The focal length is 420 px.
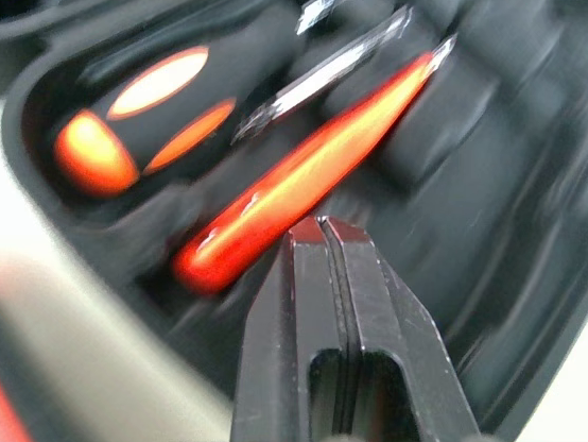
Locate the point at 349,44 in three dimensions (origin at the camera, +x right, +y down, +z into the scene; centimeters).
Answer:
(1.8, -5.7, 13.4)

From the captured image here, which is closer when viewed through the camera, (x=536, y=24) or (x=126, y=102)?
(x=126, y=102)

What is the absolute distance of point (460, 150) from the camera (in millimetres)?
140

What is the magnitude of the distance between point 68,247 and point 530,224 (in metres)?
0.123

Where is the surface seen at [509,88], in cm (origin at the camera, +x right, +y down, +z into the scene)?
(7.8, -4.8, 14.9)

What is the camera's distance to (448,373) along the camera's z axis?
58 millimetres

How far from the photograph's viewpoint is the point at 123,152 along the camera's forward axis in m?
0.100

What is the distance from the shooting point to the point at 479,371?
0.097 meters

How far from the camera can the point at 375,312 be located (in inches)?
2.50

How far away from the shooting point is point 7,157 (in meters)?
0.085

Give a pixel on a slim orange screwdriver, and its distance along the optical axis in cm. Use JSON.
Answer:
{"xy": [298, 182], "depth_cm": 10.6}

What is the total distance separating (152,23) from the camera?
109mm

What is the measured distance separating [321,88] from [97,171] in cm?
6.9

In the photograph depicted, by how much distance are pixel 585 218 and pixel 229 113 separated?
10.7 centimetres

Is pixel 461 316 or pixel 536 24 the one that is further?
pixel 536 24

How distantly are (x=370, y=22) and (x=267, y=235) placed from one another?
0.281 ft

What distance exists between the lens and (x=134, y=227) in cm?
9.0

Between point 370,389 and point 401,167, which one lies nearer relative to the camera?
point 370,389
